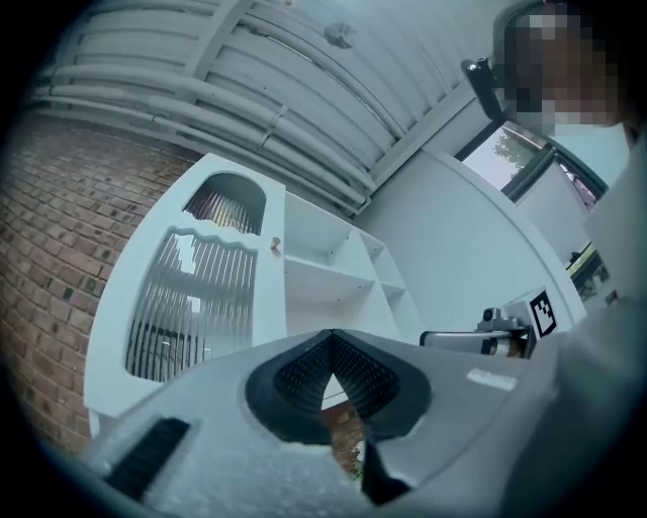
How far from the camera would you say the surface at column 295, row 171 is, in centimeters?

106.3 centimeters

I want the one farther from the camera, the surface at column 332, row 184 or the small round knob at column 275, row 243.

the surface at column 332, row 184

